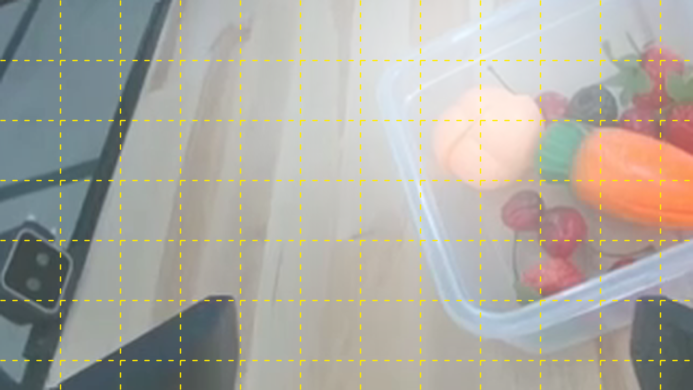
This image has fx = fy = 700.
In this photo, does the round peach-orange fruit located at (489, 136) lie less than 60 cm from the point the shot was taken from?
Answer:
Yep.
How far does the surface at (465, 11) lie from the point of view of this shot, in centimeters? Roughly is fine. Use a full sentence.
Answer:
The distance from the camera to the surface at (465, 11) is 47 cm.
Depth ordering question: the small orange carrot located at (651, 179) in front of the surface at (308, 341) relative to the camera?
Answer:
Yep.
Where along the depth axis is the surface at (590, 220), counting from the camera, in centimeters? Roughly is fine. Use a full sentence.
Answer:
The surface at (590, 220) has a depth from the camera of 32 cm.
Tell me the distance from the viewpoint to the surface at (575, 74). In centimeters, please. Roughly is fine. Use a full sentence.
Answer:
The estimated depth of the surface at (575, 74) from the camera is 36 cm.
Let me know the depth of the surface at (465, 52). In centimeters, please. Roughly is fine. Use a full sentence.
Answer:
The distance between the lens and the surface at (465, 52) is 35 cm.
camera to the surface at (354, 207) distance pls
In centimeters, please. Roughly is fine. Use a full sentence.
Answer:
From the viewpoint of this photo, the surface at (354, 207) is 40 cm away.
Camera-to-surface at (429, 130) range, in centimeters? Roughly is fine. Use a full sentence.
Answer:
From where the picture was taken, the surface at (429, 130) is about 35 cm away.
